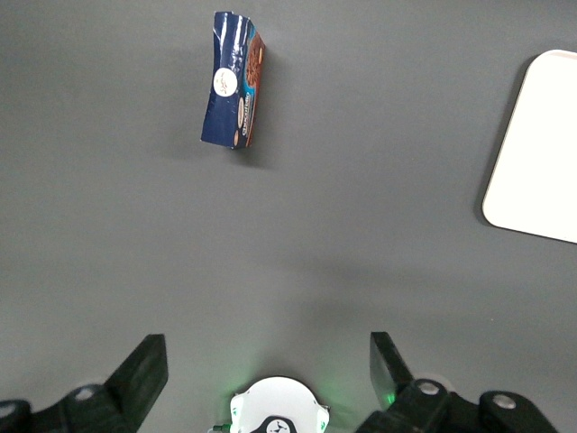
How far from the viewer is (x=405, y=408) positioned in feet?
0.30

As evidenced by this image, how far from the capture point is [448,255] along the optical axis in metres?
0.56

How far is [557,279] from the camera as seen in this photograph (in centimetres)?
56.7

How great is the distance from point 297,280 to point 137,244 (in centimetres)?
27.4

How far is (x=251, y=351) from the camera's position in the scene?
635 mm

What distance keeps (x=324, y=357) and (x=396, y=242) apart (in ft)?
0.83

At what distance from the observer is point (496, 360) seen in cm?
61.7

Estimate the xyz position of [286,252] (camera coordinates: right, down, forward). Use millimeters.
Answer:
(-8, 50, 570)

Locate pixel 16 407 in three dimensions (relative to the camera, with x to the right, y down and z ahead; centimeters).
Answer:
(-7.7, 5.2, 9.8)

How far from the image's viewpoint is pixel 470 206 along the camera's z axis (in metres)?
0.54

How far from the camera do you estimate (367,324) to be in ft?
1.98

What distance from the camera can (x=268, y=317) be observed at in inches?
24.05

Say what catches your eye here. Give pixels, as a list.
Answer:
- cookie box [233,81]

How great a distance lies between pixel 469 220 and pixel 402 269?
0.13 meters

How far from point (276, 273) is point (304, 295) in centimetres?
6.2
